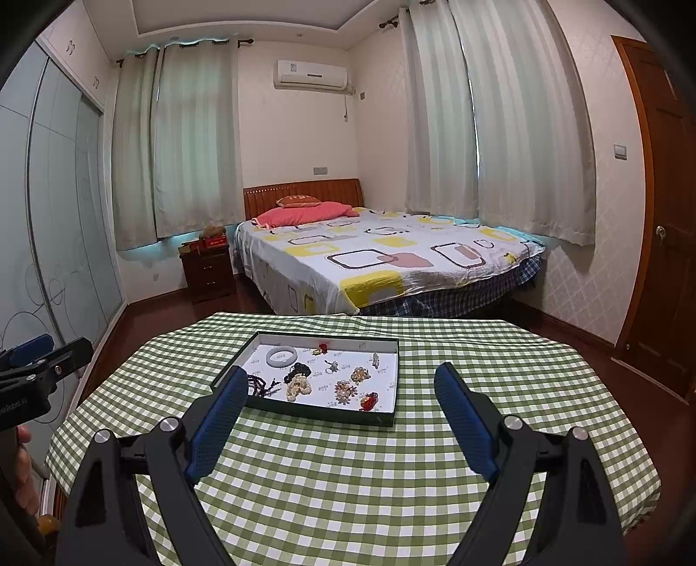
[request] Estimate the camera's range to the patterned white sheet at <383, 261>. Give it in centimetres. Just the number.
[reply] 96.0
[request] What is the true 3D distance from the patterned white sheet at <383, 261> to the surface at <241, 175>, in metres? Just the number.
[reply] 1.969
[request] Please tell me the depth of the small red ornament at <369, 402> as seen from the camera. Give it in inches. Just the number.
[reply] 16.3
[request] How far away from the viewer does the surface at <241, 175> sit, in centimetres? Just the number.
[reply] 222.6
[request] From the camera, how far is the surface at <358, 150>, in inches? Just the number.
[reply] 110.7
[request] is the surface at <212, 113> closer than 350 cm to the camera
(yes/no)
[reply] Yes.
